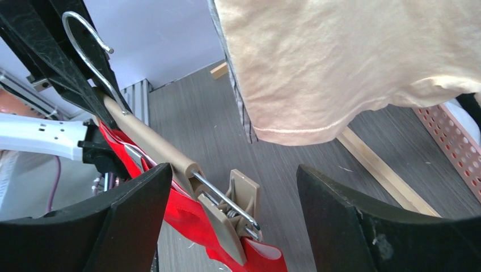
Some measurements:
Question: The pink perforated basket seen at (460, 147) — depth? Tell me briefly.
Answer: 34.0 cm, roughly.

Question: How far must I translate sideways so my jaws align with the pink perforated basket seen at (460, 147)? Answer in a sentence.
Answer: I'd say 31.5 cm to the right.

